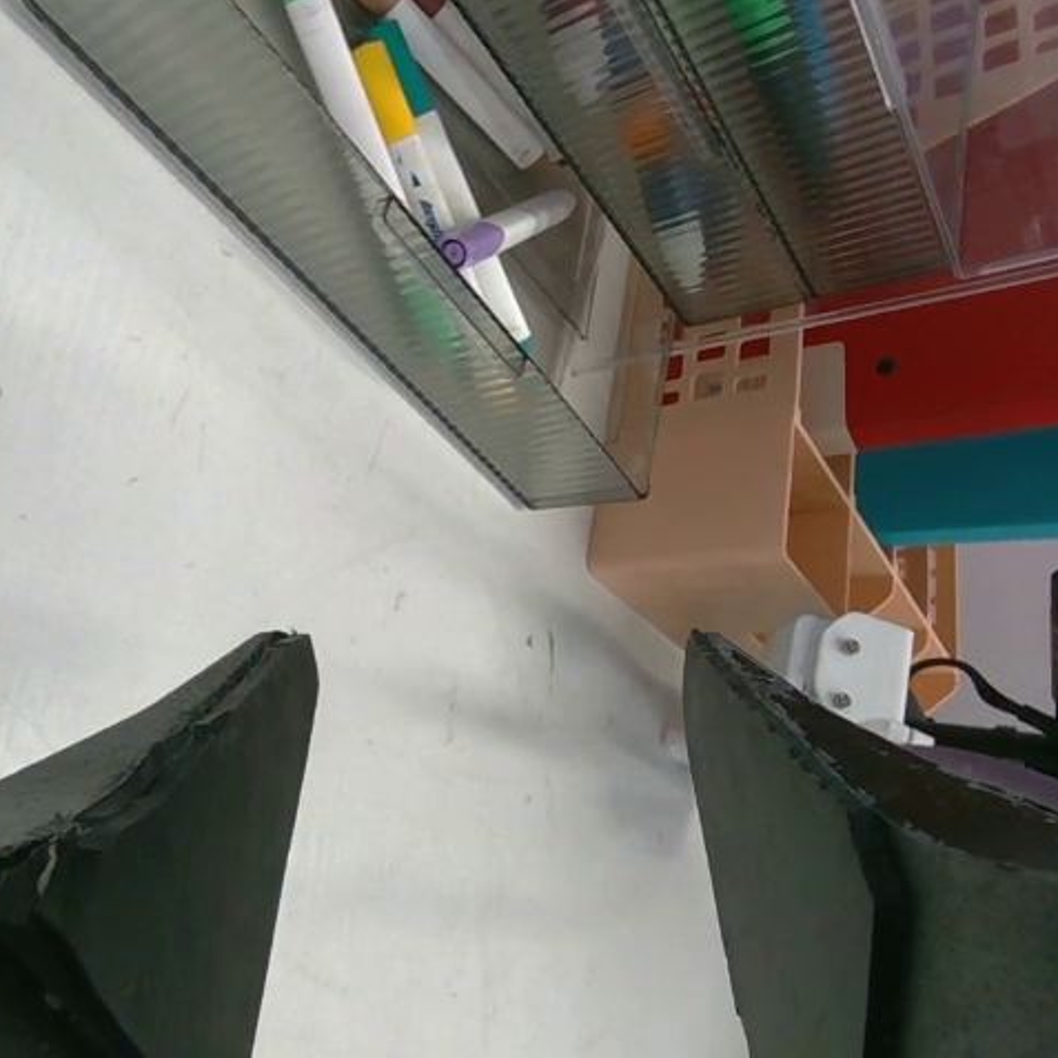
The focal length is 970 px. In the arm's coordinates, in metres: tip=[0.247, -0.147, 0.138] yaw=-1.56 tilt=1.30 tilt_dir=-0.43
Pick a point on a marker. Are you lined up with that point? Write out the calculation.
Marker: at (509, 227)
Going straight down, the gripper lands at: (36, 671)
Gap right in the image ≈ 0.145 m
Gap up in the image ≈ 0.163 m
Image right, in the arm's axes = (cos(yaw), sin(yaw)) = (cos(-1.56), sin(-1.56)) = (0.011, -1.000)
Image up, in the arm's axes = (-sin(yaw), cos(yaw)) = (1.000, 0.011)
Move = gap right * image right + gap up * image up = 0.145 * (0.011, -1.000) + 0.163 * (1.000, 0.011) = (0.165, -0.143) m
Goal = tip + move = (0.247, -0.147) + (0.165, -0.143) = (0.412, -0.290) m
Length of the move = sqrt(0.165^2 + (-0.143)^2) = 0.218 m
Lined up (within 0.02 m)? 0.218 >= 0.02, so no
